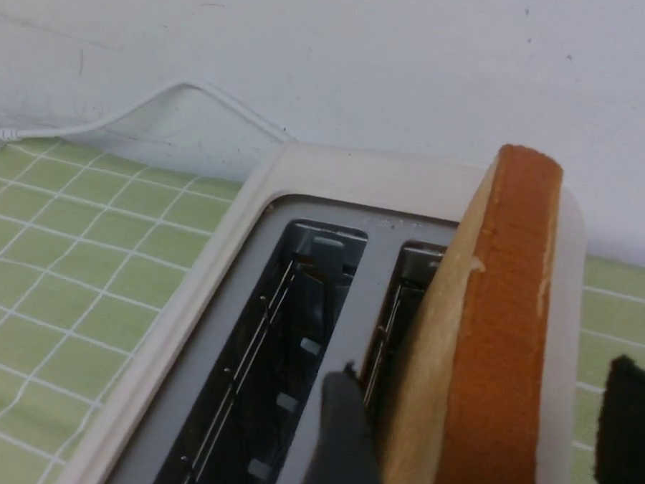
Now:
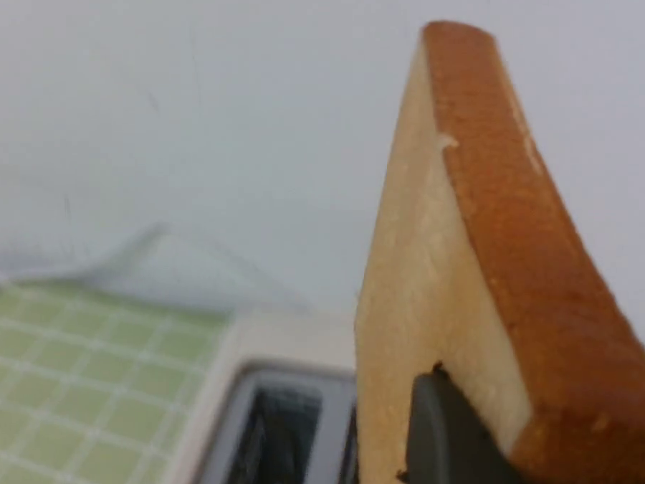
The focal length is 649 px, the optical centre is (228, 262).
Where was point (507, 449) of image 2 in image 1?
on the gripper
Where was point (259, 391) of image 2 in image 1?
[291, 224]
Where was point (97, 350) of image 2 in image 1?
[107, 214]
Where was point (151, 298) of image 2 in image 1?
[169, 167]
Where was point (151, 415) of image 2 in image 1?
[163, 282]
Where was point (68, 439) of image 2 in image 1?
[72, 301]
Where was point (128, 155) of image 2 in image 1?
out of view
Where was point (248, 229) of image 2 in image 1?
[282, 84]
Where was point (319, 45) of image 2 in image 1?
out of view
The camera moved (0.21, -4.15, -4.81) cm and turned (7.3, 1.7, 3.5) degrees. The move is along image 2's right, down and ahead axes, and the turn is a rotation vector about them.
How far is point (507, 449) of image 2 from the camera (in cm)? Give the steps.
Match in image 1: it moves with the camera, so can't triangulate
Depth by eye ≈ 8.6 cm
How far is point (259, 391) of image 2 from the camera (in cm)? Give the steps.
Match in image 1: (291, 224)
Lens distortion: small
With the camera's turn undone = (291, 224) rotated by (-7.3, -1.7, -3.5) degrees = (272, 304)
Shift in y = 304 - 391 = -87 px
Pixels from centre = 304 - 262 = 42 px
Depth = (focal length * move down - pixels from centre * move ahead) / shift = (649 * (-4.15) - 42 * (-4.81)) / (-87) = (-2693.35 - (-202.02)) / (-87) = -2491.33 / (-87) = 28.6 cm
